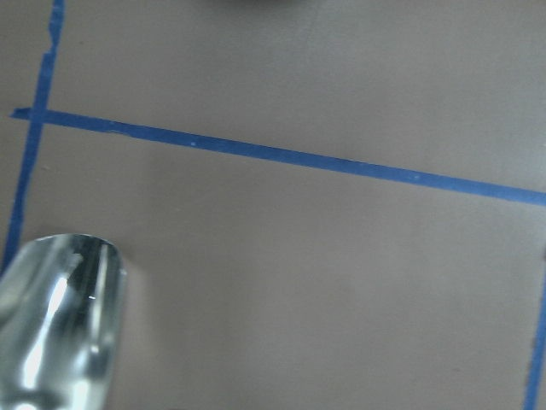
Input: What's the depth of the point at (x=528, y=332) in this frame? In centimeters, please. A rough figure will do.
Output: 31cm
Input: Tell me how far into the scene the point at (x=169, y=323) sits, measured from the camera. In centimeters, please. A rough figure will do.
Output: 29cm
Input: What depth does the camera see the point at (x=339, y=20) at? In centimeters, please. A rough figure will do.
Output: 30cm
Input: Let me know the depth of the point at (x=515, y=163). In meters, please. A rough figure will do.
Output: 0.31m
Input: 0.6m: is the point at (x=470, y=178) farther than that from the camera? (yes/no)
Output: No
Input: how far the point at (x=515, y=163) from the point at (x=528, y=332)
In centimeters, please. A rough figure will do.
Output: 13cm
